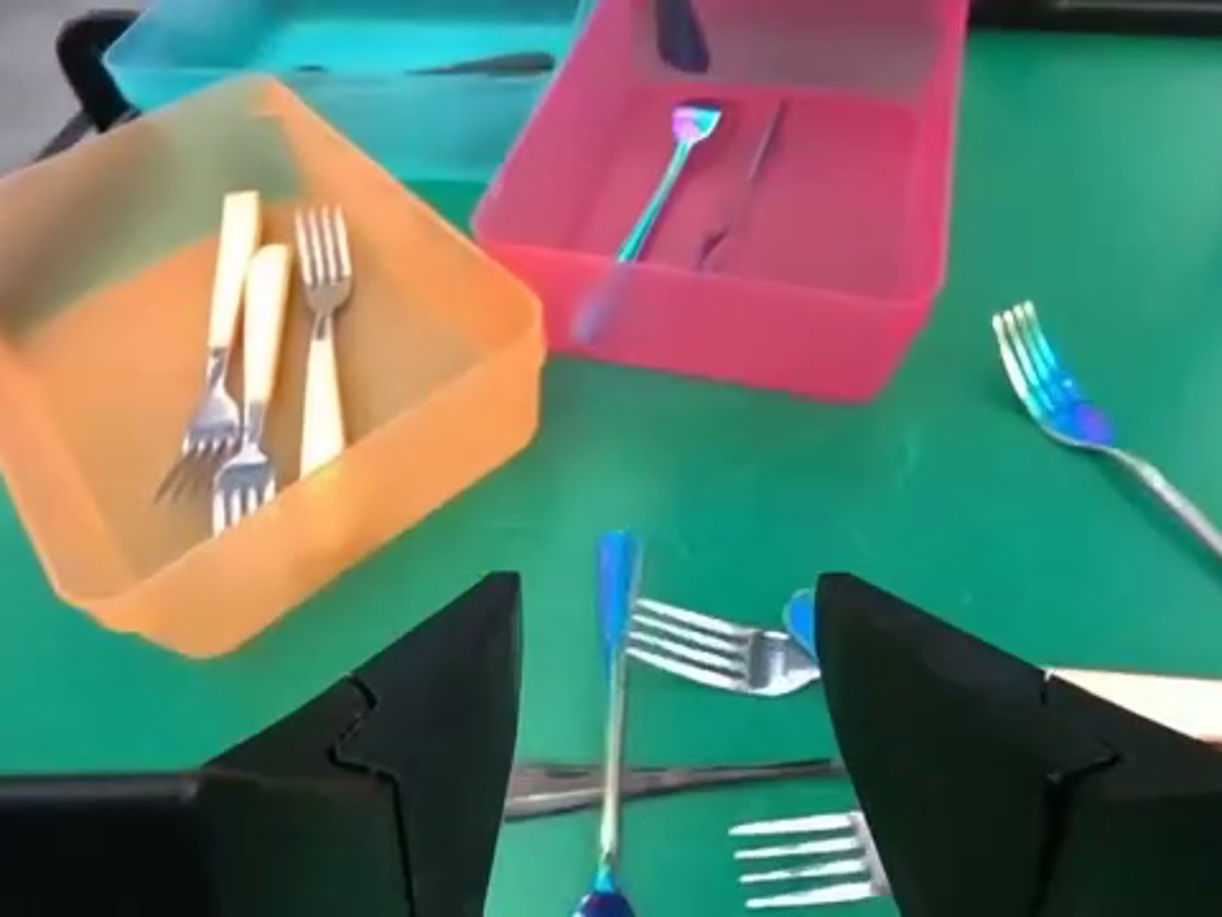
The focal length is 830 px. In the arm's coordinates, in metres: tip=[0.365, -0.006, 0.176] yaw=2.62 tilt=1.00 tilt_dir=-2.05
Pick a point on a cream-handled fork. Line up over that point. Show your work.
Cream-handled fork: at (266, 276)
Going straight down, the gripper lands at: (661, 879)
Gap right in the image: about -0.183 m
Gap up in the image: about 0.268 m
Image right, in the arm's axes = (cos(yaw), sin(yaw)) = (cos(2.62), sin(2.62)) = (-0.867, 0.498)
Image up, in the arm's axes = (-sin(yaw), cos(yaw)) = (-0.498, -0.867)
Move = gap right * image right + gap up * image up = -0.183 * (-0.867, 0.498) + 0.268 * (-0.498, -0.867) = (0.025, -0.323) m
Target = tip + move = (0.365, -0.006) + (0.025, -0.323) = (0.390, -0.329) m
Distance to move = sqrt(0.025^2 + (-0.323)^2) = 0.324 m
Lined up to begin with (within 0.02 m)? 0.324 >= 0.02, so no
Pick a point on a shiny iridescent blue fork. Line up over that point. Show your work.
Shiny iridescent blue fork: at (1057, 406)
Going straight down, the gripper lands at: (661, 879)
Gap right in the image: about 0.173 m
Gap up in the image: about 0.175 m
Image right, in the arm's axes = (cos(yaw), sin(yaw)) = (cos(2.62), sin(2.62)) = (-0.867, 0.498)
Image up, in the arm's axes = (-sin(yaw), cos(yaw)) = (-0.498, -0.867)
Move = gap right * image right + gap up * image up = 0.173 * (-0.867, 0.498) + 0.175 * (-0.498, -0.867) = (-0.237, -0.066) m
Target = tip + move = (0.365, -0.006) + (-0.237, -0.066) = (0.128, -0.072) m
Distance to move = sqrt((-0.237)^2 + (-0.066)^2) = 0.246 m
Lined up to begin with (within 0.02 m)? 0.246 >= 0.02, so no
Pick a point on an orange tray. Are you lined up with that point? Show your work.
Orange tray: at (57, 266)
Going straight down, the gripper lands at: (661, 879)
Gap right in the image: about -0.291 m
Gap up in the image: about 0.275 m
Image right, in the arm's axes = (cos(yaw), sin(yaw)) = (cos(2.62), sin(2.62)) = (-0.867, 0.498)
Image up, in the arm's axes = (-sin(yaw), cos(yaw)) = (-0.498, -0.867)
Move = gap right * image right + gap up * image up = -0.291 * (-0.867, 0.498) + 0.275 * (-0.498, -0.867) = (0.115, -0.383) m
Target = tip + move = (0.365, -0.006) + (0.115, -0.383) = (0.480, -0.389) m
Distance to move = sqrt(0.115^2 + (-0.383)^2) = 0.400 m
Lined up (within 0.02 m)? 0.400 >= 0.02, so no
